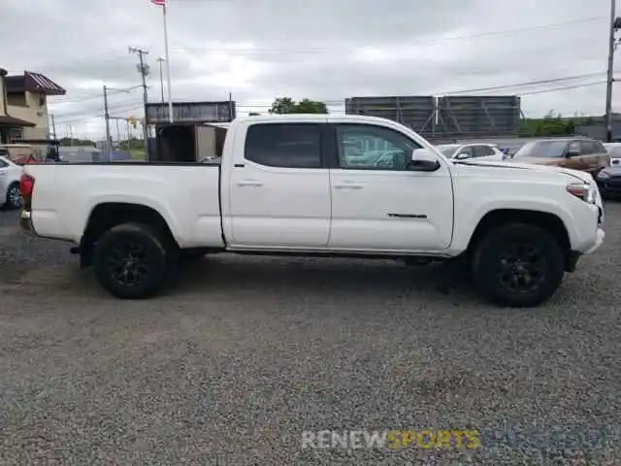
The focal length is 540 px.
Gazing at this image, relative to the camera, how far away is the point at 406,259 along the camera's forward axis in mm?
5531

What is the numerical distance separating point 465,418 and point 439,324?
1.64m

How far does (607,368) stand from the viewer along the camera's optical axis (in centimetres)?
389

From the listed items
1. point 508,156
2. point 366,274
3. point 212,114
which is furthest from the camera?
point 212,114

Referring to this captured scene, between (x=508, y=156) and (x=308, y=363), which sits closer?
(x=308, y=363)

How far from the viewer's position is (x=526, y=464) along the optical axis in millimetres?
2775

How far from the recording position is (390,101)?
25.7 meters

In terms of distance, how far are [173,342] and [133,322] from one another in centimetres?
69

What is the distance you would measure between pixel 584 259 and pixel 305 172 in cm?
429

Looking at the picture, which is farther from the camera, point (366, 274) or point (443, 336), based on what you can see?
point (366, 274)

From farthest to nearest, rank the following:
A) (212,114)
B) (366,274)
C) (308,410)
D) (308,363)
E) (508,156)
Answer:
(212,114) > (508,156) > (366,274) > (308,363) > (308,410)

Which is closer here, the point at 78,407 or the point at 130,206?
the point at 78,407

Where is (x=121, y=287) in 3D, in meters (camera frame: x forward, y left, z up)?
(5.62, 1.96, -0.57)

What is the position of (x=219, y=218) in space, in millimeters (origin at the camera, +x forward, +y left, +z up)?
(5430, 910, 141)

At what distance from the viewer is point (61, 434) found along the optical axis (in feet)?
10.1

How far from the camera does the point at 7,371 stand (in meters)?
3.94

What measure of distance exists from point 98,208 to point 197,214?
1.08 meters

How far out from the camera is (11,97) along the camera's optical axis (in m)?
40.8

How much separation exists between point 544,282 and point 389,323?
1628 mm

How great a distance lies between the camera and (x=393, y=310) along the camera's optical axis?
17.2ft

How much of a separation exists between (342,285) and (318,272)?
26.6 inches

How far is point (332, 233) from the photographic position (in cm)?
535

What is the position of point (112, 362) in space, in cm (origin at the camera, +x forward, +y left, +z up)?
(408, 149, -98)
